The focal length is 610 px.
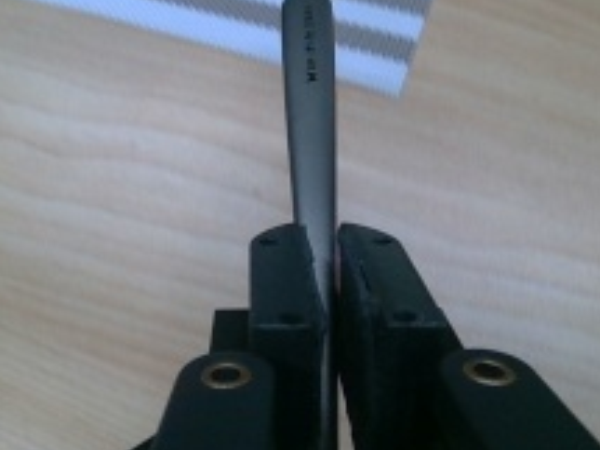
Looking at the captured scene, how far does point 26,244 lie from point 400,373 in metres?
0.143

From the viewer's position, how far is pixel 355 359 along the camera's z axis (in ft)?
0.280

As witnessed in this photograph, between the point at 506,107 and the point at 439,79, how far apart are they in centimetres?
2.4

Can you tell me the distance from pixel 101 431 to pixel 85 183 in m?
0.077

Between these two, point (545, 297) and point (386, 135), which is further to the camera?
point (386, 135)

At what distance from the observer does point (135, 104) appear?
204mm

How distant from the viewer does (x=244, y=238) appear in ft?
0.604

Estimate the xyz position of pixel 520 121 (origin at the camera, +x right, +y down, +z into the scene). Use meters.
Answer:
(0.073, -0.034, 0.204)

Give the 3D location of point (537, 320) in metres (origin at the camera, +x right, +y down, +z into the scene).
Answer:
(0.068, 0.027, 0.176)

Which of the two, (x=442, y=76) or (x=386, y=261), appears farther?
(x=442, y=76)

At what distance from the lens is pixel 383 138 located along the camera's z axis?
200 millimetres

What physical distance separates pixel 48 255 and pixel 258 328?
0.127 metres

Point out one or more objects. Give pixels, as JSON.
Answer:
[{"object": "metal utensil", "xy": [311, 107]}]

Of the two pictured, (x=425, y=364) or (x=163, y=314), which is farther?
(x=163, y=314)

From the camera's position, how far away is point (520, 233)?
0.187 meters

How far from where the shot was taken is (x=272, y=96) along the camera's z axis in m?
0.206

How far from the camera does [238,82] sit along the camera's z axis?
0.208 m

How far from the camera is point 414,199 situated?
0.191m
